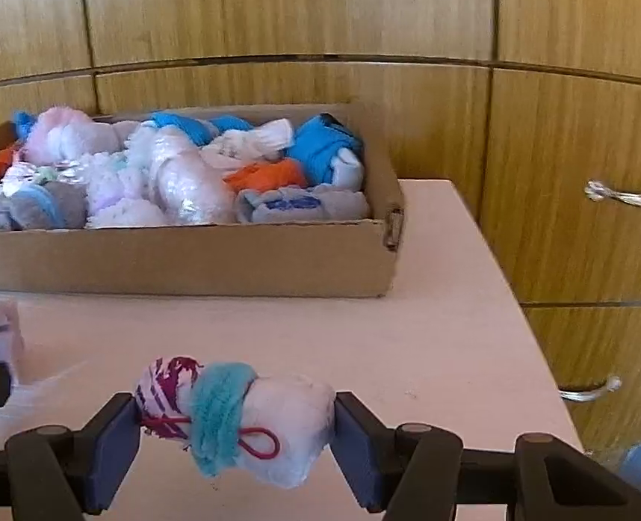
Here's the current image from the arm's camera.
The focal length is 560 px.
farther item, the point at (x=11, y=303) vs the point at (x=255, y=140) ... the point at (x=255, y=140)
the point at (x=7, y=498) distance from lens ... 77 mm
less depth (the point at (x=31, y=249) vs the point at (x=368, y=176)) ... the point at (x=31, y=249)
